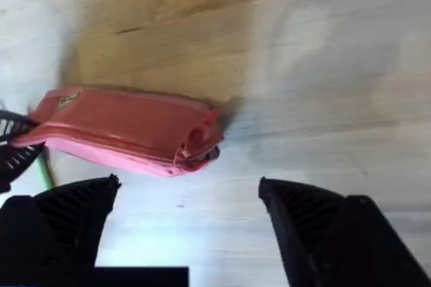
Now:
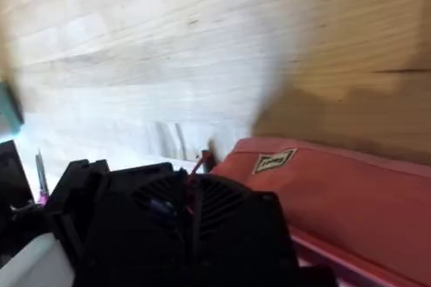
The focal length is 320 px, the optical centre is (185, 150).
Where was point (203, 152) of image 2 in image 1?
[26, 115]
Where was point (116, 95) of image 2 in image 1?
out of view
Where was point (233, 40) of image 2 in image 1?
[32, 22]
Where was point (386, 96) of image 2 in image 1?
[125, 47]
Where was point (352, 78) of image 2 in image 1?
[106, 38]
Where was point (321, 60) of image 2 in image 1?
[88, 29]
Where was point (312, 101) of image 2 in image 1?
[89, 58]
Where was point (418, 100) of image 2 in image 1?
[139, 46]
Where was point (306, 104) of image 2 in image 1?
[86, 61]
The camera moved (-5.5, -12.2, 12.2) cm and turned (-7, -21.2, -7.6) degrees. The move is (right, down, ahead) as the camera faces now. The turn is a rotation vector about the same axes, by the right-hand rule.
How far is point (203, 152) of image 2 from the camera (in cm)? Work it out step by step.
Same point in image 1: (26, 115)
Lens distortion: small
Corrected for the turn = (26, 115) rotated by (7, 21.2, 7.6) degrees = (161, 68)
Parallax in y = 68 − 152 = -84 px
Pixels from centre = 68 − 150 = -82 px
Depth = (focal length × move down − pixels from centre × move ahead) / parallax = (320 × (-12.2) − (-82) × 12.2) / (-84) = (-3904 − (-1000.4)) / (-84) = -2903.6 / (-84) = 34.6 cm
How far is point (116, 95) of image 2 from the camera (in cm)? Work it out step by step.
Same point in image 1: out of view, so can't triangulate
Depth by eye ≈ 42.3 cm
